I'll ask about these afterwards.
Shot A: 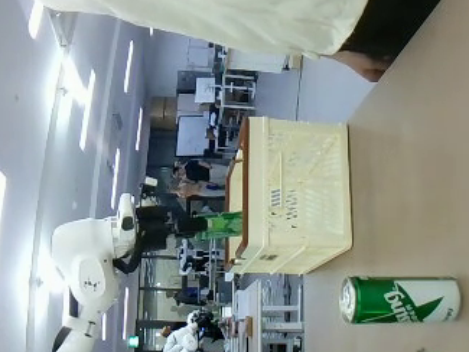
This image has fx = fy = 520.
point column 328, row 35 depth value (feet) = 2.5
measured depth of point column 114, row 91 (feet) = 16.3
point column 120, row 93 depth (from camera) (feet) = 16.3
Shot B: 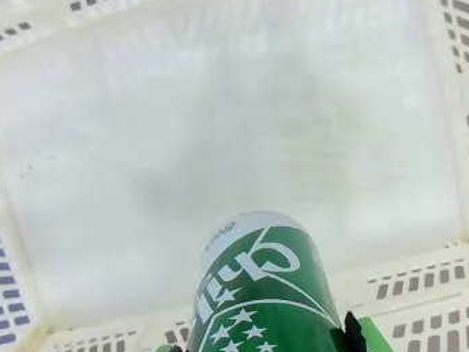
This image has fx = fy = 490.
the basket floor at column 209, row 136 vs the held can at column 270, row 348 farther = basket floor
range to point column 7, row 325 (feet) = 1.1
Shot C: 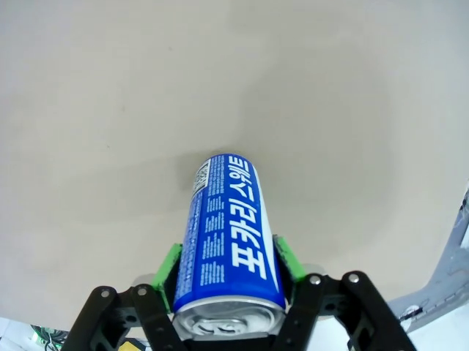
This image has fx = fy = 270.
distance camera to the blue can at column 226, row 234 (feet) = 0.4
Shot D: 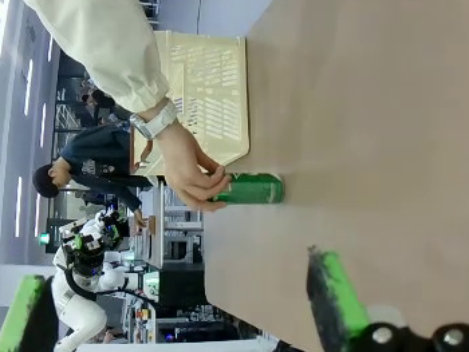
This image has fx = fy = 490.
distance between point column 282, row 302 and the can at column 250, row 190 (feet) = 0.6
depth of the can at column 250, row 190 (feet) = 2.5
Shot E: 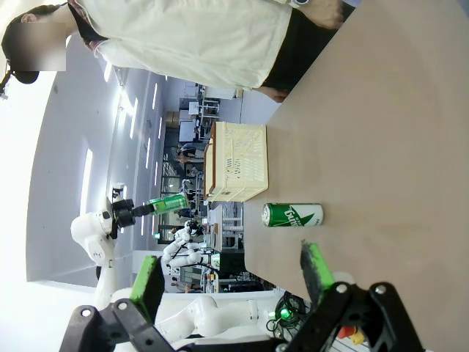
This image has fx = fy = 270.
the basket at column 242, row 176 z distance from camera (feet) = 3.1
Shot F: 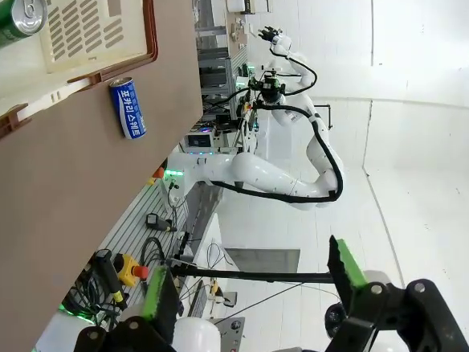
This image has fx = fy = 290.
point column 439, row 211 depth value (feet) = 12.1
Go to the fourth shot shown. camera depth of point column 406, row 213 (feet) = 1.6
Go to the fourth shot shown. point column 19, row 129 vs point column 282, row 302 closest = point column 282, row 302
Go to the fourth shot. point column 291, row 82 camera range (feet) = 2.5
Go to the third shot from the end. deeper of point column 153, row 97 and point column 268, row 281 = point column 268, row 281
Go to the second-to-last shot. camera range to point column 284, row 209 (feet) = 1.8
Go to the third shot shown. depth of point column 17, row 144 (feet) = 0.7
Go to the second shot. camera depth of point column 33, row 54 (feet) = 1.2
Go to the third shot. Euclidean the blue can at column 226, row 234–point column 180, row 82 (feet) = 0.4
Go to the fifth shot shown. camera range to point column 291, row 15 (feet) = 1.9
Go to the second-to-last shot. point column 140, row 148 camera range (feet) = 15.2
